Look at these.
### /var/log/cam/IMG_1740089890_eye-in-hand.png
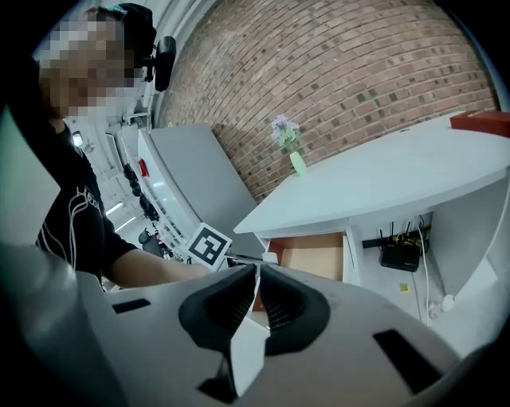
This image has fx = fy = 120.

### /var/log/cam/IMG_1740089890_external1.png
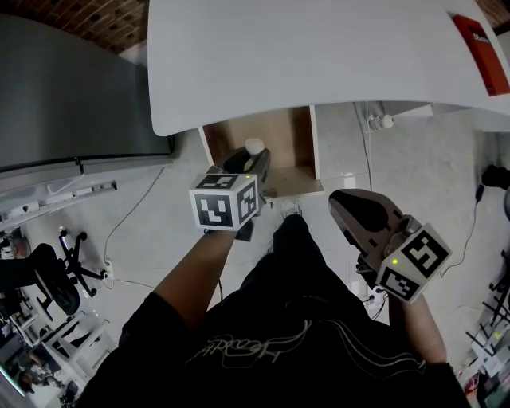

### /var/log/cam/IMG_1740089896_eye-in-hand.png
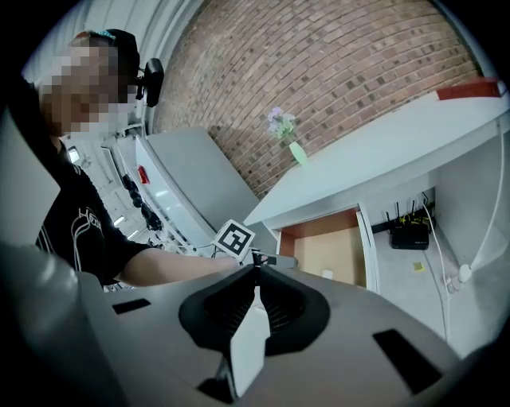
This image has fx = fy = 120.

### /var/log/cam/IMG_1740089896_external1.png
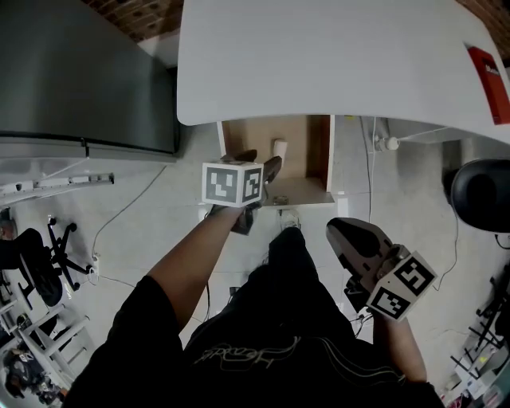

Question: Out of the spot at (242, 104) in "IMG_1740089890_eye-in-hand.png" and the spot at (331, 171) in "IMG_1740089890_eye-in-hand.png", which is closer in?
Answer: spot at (331, 171) in "IMG_1740089890_eye-in-hand.png"

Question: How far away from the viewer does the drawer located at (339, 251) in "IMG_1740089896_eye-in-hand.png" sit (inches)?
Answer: 14.0

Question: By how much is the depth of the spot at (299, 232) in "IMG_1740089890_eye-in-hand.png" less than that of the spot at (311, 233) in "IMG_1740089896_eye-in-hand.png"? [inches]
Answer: 3.7

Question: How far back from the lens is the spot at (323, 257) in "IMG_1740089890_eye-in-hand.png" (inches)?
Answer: 15.4

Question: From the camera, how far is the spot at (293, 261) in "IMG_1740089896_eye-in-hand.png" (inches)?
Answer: 10.7

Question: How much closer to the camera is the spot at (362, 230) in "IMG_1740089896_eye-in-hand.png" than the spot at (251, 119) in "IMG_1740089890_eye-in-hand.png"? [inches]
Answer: 21.4

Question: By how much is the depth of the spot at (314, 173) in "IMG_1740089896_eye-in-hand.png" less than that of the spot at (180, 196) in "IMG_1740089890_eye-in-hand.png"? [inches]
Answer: 10.8

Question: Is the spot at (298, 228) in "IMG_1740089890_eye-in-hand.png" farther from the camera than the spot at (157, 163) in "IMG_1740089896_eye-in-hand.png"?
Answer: No.

